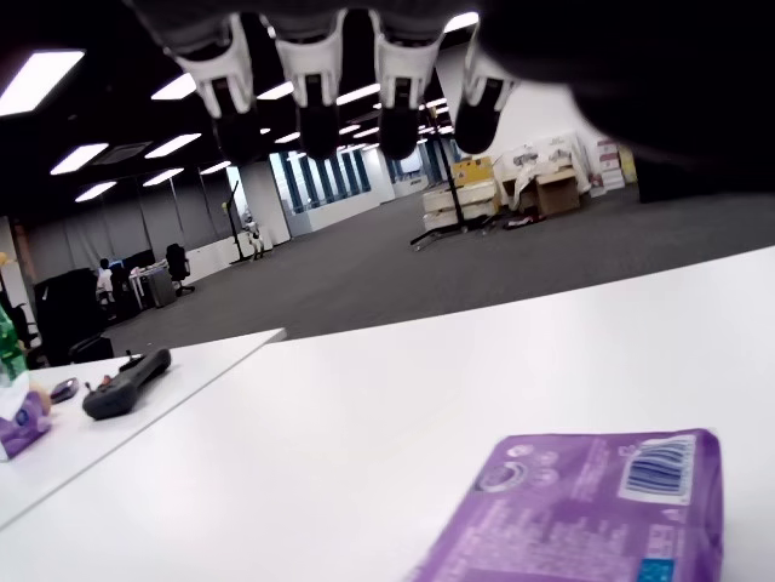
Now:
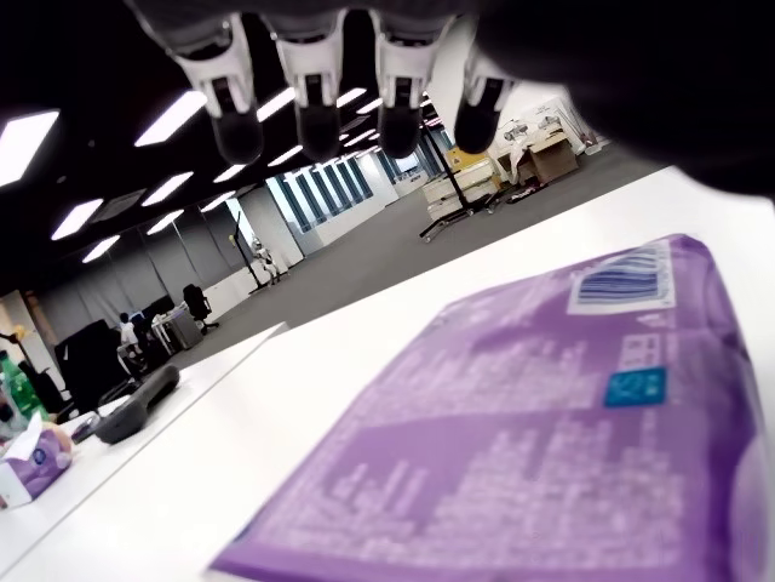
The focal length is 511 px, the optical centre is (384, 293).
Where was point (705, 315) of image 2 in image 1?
[705, 517]
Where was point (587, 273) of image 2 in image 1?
[634, 456]
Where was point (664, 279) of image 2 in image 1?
[685, 477]
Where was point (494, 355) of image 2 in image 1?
[567, 526]
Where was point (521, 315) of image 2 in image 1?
[586, 491]
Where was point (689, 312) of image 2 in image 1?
[696, 512]
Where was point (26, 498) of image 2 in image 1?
[2, 457]
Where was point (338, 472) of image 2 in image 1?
out of view
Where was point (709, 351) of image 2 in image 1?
[701, 549]
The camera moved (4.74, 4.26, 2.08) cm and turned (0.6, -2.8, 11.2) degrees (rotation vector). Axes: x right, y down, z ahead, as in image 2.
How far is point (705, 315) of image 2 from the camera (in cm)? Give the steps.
In image 1: (705, 517)
Lens distortion: too large to triangulate
Depth ≈ 8.5 cm
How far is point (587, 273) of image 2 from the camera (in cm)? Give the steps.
In image 1: (634, 456)
Lens distortion: too large to triangulate
Depth ≈ 12.0 cm
